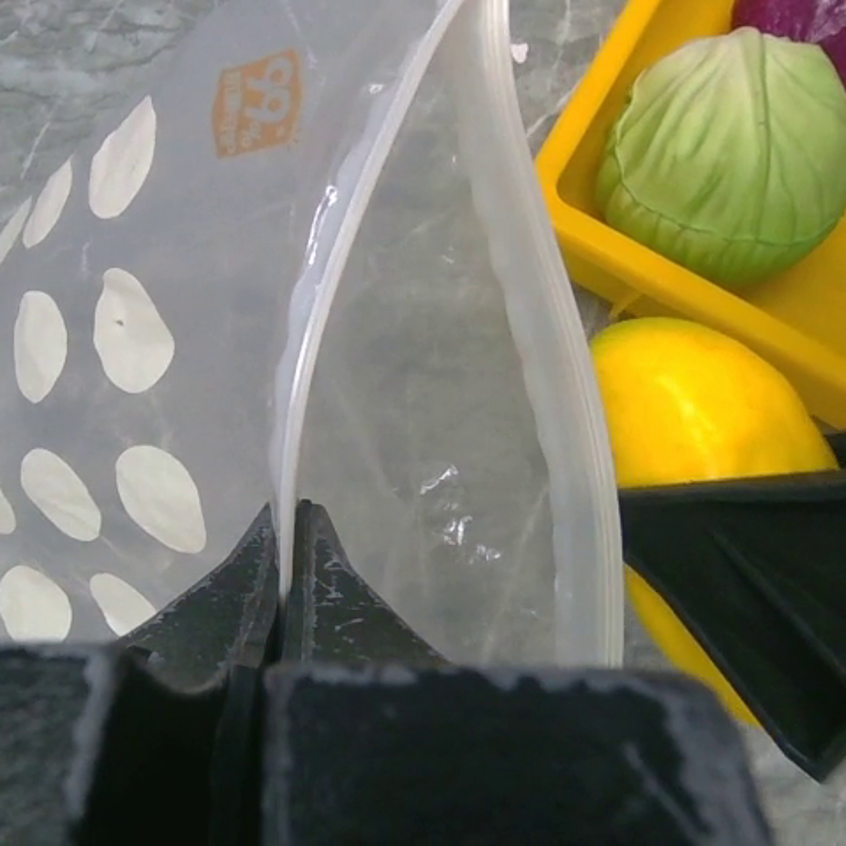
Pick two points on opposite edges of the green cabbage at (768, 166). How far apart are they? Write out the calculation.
Actual size ≈ 9.1 cm
Opposite edges: (631, 93), (844, 206)
Size in the image = √((844 − 631)² + (206 − 93)²) = 241 px
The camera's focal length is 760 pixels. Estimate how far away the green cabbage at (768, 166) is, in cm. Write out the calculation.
Distance from the camera = focal length × actual size ÷ size in the image = 760 × 9.1 ÷ 241 = 28.7 cm
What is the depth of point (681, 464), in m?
0.196
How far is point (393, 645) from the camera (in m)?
0.079
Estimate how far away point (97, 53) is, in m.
0.363
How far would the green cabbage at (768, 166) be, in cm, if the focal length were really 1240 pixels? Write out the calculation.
Distance from the camera = focal length × actual size ÷ size in the image = 1240 × 9.1 ÷ 241 = 46.8 cm
